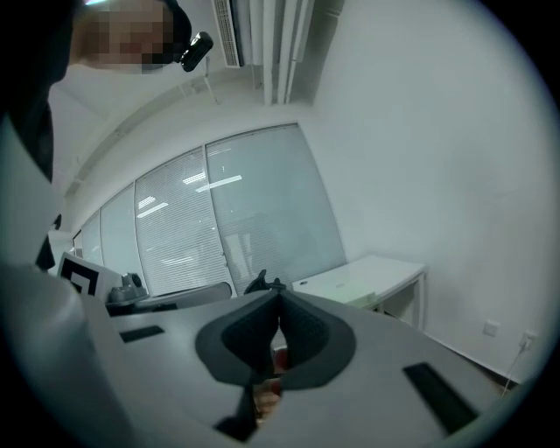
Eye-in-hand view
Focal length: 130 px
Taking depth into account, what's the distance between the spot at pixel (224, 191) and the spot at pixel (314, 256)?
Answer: 1.1 m
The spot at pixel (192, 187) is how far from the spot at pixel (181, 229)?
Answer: 0.5 m
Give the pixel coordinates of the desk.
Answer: (390, 267)
